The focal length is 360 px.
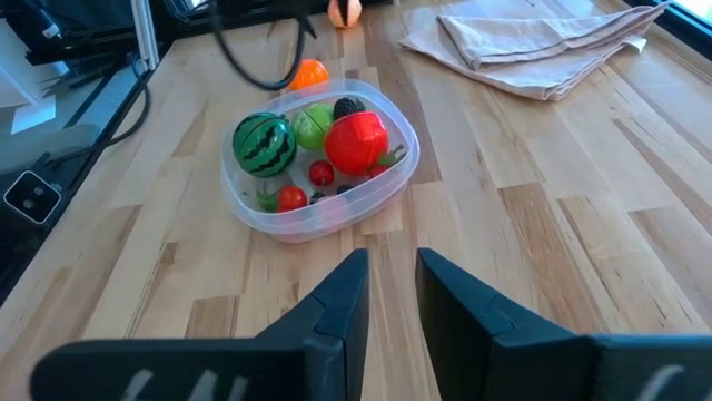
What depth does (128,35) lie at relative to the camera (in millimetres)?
642

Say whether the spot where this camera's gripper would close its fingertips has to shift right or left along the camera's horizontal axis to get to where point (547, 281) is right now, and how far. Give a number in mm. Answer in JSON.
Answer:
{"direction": "right", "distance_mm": 118}

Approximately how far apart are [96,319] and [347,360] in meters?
0.31

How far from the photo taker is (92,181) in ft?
1.32

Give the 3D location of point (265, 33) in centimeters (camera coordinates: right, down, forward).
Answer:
(-16.8, -28.8, 61.3)

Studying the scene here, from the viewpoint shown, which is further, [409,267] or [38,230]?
[38,230]

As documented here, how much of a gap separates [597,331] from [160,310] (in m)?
0.31

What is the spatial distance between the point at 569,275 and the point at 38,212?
1.551 feet

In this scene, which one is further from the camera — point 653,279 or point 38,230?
point 38,230

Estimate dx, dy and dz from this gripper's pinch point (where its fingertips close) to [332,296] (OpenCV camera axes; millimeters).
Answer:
(-17, 1, -35)

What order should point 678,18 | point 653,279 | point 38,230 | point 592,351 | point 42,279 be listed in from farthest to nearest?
point 678,18, point 38,230, point 42,279, point 653,279, point 592,351

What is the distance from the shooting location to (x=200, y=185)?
1.219 feet

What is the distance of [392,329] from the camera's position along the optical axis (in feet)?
0.80

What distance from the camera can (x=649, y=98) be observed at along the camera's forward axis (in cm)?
36.4

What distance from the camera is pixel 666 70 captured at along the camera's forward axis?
1.274 feet

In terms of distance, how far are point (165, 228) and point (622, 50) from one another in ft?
1.78

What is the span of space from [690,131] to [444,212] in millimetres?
241

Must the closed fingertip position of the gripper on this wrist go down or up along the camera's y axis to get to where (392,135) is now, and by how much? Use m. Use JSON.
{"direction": "up", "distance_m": 0.081}

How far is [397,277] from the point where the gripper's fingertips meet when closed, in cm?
16.6

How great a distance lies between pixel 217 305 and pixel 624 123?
1.319 ft

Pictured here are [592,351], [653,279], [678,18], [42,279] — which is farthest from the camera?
[678,18]

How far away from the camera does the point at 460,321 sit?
0.07 metres

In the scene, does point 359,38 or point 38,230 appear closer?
point 38,230

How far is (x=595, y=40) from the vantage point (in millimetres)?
423

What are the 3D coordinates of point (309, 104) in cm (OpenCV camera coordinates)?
(-5.5, -10.1, 37.1)

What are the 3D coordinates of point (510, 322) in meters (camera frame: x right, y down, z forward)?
(0.025, 0.021, 0.062)

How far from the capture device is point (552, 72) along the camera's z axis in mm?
407
